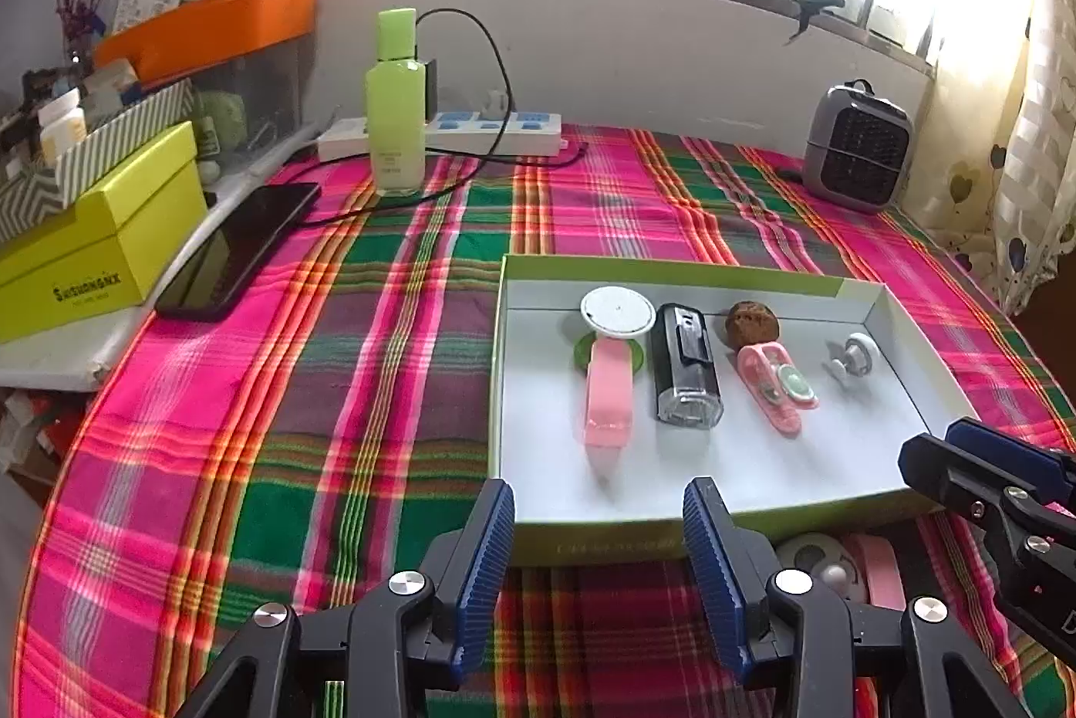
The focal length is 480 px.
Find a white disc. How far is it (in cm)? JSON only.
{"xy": [617, 313], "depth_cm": 21.3}
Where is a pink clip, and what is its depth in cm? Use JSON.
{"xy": [608, 383], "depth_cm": 19.4}
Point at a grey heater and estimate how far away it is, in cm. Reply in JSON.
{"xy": [861, 139], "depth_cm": 40.3}
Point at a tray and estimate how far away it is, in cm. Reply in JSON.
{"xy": [587, 505], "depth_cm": 18.0}
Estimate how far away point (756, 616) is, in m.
0.071
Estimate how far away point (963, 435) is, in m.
0.143
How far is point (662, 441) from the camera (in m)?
0.206
